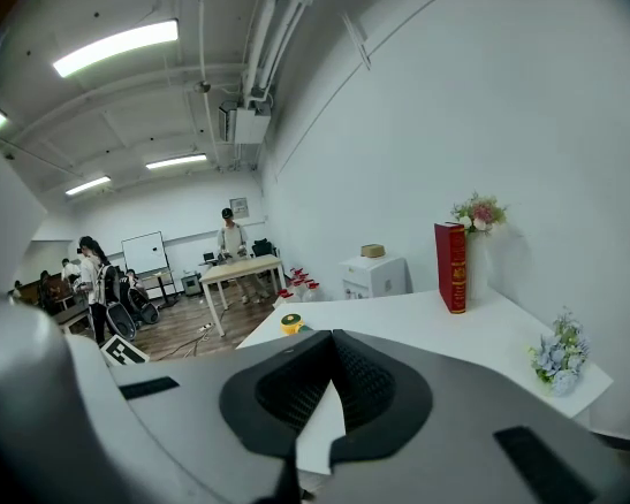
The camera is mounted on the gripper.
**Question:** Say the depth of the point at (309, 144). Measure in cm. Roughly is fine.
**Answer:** Approximately 170 centimetres

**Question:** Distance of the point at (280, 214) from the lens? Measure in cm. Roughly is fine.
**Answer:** Approximately 325 centimetres

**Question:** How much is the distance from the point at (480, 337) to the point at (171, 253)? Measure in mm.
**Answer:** Approximately 5488 millimetres

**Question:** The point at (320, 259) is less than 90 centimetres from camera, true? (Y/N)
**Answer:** N

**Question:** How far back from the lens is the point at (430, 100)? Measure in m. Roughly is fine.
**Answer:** Approximately 0.54 metres

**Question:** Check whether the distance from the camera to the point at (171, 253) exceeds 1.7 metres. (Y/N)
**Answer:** Y

